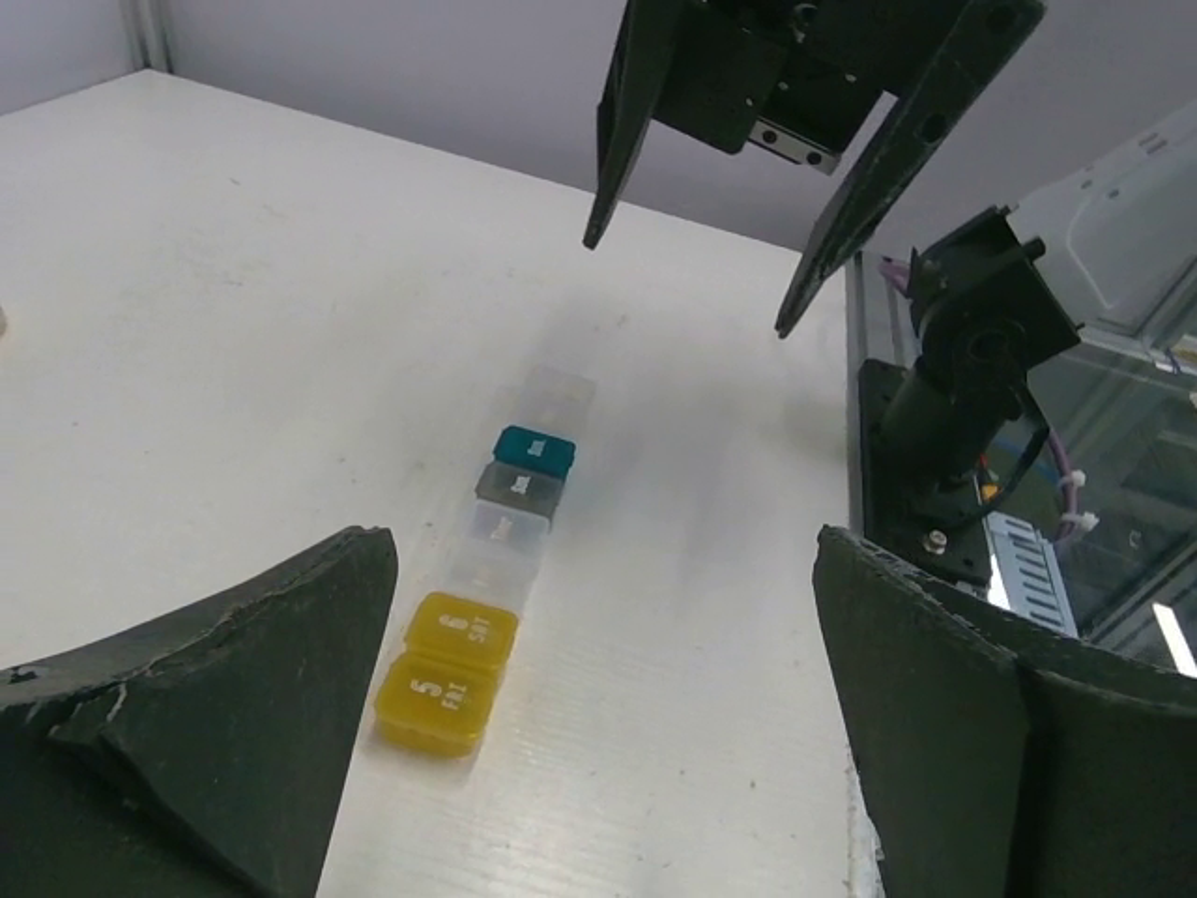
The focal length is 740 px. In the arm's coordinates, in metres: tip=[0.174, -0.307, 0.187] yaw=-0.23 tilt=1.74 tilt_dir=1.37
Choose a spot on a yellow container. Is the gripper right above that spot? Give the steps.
Yellow container: pixel (434, 702)
Where the gripper would land: (525, 866)
Gap right in the picture ≈ -0.040 m
Gap up in the picture ≈ 0.043 m
Picture right, in the arm's axes = (cos(yaw), sin(yaw)) = (cos(-0.23), sin(-0.23)) = (0.974, -0.228)
Picture up, in the arm's axes = (-sin(yaw), cos(yaw)) = (0.228, 0.974)
Move = gap right × picture right + gap up × picture up = -0.040 × (0.974, -0.228) + 0.043 × (0.228, 0.974) = (-0.029, 0.051) m
Goal = tip + move = (0.174, -0.307) + (-0.029, 0.051) = (0.145, -0.256) m
Length of the move = √((-0.029)² + 0.051²) = 0.059 m
Lined up (within 0.02 m)? 0.059 ≥ 0.02, so no
